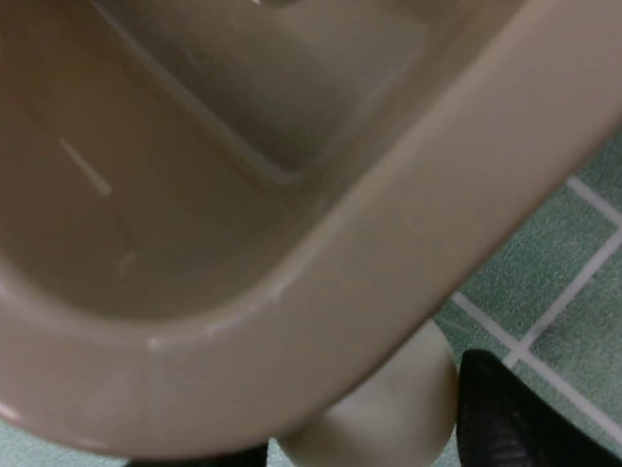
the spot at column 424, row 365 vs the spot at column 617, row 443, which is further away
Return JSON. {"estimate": "spot at column 617, row 443"}
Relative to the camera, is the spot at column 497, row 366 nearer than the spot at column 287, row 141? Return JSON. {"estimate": true}
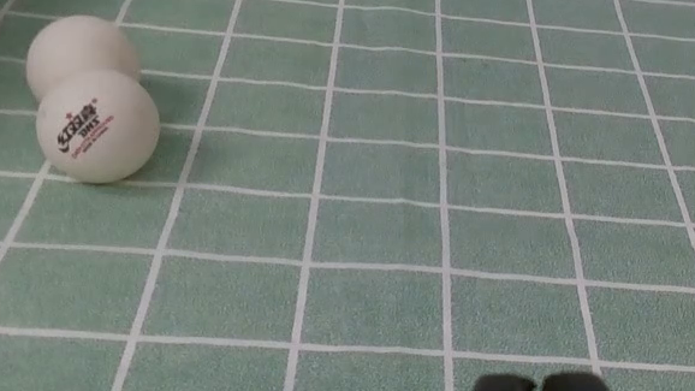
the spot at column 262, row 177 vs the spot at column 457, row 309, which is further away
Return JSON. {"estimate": "spot at column 262, row 177"}
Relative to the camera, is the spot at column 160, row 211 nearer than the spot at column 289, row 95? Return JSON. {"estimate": true}
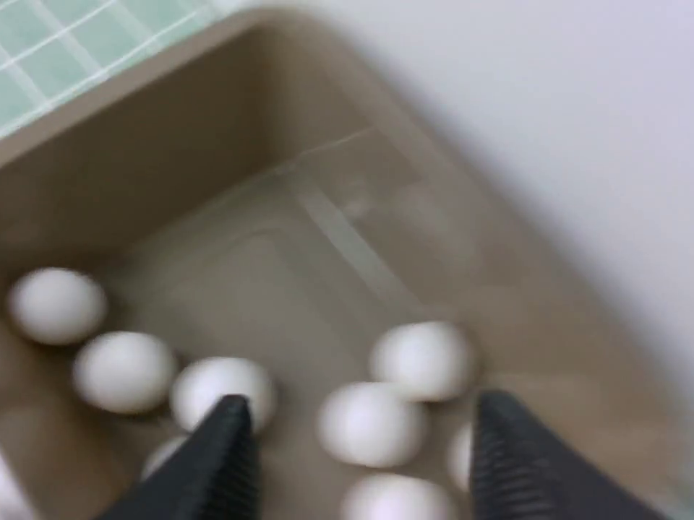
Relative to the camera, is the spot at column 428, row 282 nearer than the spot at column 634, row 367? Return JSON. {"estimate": false}
